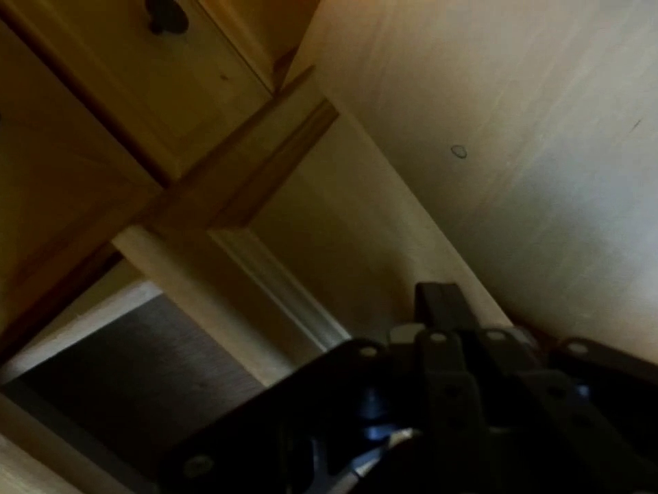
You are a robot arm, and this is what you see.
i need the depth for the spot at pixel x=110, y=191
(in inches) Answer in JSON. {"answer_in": 11.6}
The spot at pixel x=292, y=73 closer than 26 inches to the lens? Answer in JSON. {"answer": true}
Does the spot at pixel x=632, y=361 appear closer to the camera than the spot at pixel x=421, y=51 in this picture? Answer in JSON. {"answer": true}
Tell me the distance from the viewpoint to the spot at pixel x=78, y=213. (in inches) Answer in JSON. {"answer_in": 10.9}
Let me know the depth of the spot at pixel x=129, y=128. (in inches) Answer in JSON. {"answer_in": 12.6}
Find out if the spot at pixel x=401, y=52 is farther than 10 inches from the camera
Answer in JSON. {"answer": true}
